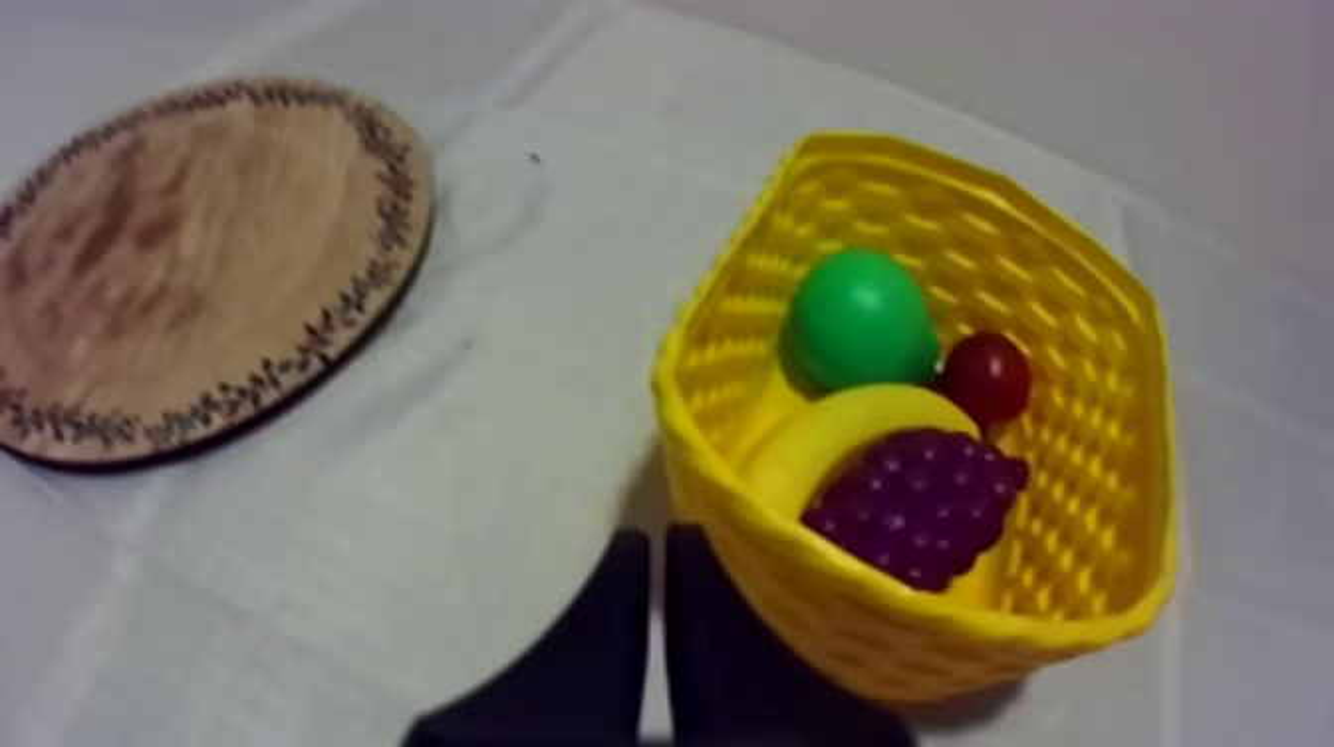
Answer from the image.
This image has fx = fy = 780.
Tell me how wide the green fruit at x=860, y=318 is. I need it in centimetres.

6.6 cm

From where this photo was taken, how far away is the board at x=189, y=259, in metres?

0.348 m

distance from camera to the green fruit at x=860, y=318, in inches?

13.0 in

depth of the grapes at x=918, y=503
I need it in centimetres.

27.8 cm

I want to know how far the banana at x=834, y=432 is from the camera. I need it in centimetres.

31.5 cm

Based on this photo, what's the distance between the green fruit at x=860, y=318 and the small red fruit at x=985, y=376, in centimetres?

6.9 cm

